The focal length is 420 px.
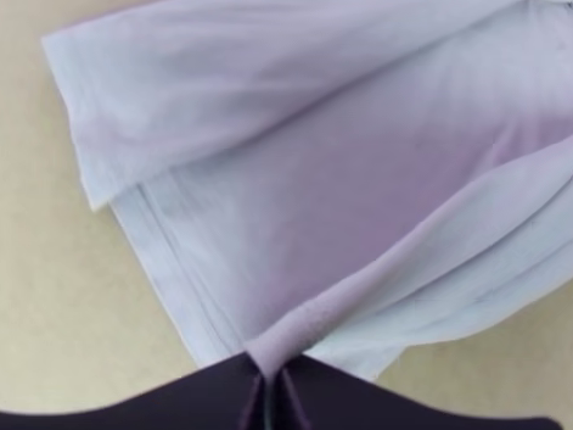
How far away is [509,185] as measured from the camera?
8.01 inches

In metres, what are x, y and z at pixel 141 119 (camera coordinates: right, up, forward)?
(-0.081, 0.055, 0.226)

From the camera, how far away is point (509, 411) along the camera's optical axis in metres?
0.22

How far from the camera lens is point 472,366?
0.744ft

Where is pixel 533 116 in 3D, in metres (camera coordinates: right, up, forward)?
(0.199, 0.082, 0.291)

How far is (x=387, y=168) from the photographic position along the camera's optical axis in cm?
24.9

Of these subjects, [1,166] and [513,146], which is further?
[513,146]

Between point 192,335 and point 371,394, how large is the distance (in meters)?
0.15

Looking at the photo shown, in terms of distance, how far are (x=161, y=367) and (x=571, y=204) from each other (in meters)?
0.25

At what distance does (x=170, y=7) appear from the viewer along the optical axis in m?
0.25

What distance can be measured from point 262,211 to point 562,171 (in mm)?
182

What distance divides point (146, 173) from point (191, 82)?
64 mm

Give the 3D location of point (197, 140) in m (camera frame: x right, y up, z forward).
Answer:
(-0.049, 0.042, 0.229)

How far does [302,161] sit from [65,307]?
152mm

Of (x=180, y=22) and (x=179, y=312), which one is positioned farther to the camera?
(x=180, y=22)

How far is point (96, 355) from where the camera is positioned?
18.8 centimetres

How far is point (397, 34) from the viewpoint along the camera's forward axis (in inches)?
11.05

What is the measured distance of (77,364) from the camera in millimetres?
184

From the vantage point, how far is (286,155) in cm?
23.7

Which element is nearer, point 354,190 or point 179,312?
point 179,312

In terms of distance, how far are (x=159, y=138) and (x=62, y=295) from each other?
10.0 centimetres
